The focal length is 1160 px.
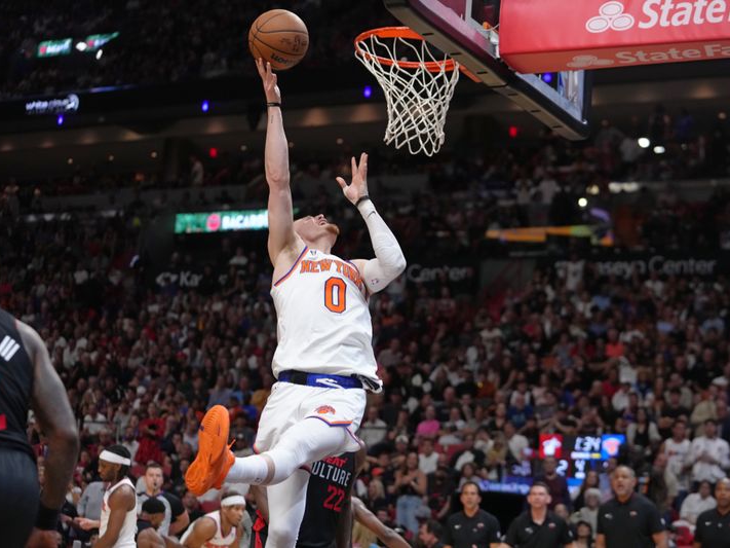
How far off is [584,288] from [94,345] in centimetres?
944

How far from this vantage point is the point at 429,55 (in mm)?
8733

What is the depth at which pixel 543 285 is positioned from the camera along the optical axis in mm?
19975

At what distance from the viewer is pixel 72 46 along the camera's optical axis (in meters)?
28.4

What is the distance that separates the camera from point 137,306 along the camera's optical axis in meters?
24.2

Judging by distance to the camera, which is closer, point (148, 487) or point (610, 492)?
point (148, 487)

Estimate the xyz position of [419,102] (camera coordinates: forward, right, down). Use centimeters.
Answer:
(880, 41, -130)

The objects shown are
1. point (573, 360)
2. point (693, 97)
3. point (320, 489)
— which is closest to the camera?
point (320, 489)

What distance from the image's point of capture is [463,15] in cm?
735

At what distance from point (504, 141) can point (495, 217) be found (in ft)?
19.8

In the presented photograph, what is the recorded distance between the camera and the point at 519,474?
14.3 metres

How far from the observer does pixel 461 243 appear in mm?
21854

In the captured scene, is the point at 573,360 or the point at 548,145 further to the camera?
the point at 548,145

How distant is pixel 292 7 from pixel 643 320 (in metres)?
12.2

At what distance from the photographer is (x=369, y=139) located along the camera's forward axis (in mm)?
28765

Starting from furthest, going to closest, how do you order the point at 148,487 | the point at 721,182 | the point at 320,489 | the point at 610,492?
the point at 721,182, the point at 610,492, the point at 148,487, the point at 320,489

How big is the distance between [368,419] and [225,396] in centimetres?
293

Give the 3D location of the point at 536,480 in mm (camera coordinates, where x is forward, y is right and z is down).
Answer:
(13783, 2031, 2445)

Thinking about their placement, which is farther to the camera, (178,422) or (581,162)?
(581,162)

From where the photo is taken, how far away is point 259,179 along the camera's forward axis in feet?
86.2

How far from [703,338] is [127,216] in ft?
46.6

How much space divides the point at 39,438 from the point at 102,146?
54.4 ft

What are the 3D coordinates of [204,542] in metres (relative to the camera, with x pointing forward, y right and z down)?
(9.83, -1.35, 2.26)
